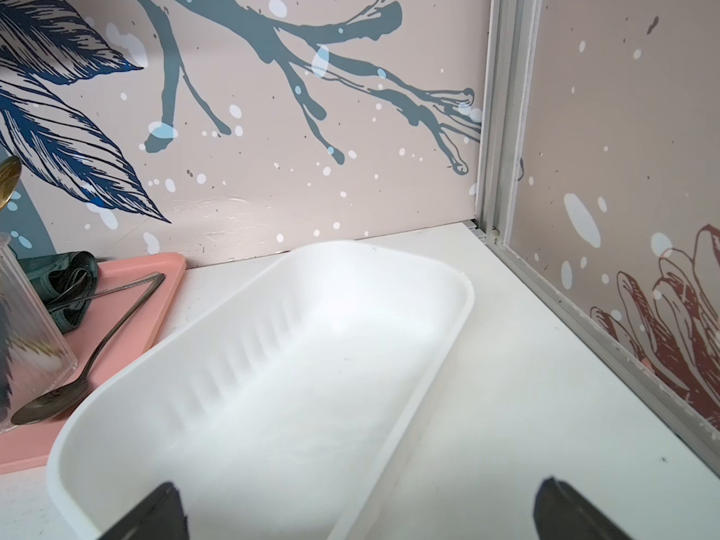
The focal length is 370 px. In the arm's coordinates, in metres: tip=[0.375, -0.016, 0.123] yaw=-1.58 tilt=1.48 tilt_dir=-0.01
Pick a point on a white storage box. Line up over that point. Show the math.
White storage box: pixel (265, 408)
Spot straight below the gripper: below the picture
Error right in the picture ≈ -0.077 m
Error up in the picture ≈ 0.133 m
Picture right, in the arm's axes = (cos(yaw), sin(yaw)) = (cos(-1.58), sin(-1.58)) = (-0.009, -1.000)
Picture up, in the arm's axes = (-sin(yaw), cos(yaw)) = (1.000, -0.009)
Move = error right * picture right + error up * picture up = -0.077 * (-0.009, -1.000) + 0.133 * (1.000, -0.009) = (0.134, 0.076) m
New position = tip + move = (0.375, -0.016) + (0.134, 0.076) = (0.509, 0.060) m
Length of the move = sqrt(0.134^2 + 0.076^2) = 0.154 m
Lined up to begin with (within 0.02 m)? 0.154 >= 0.02, so no
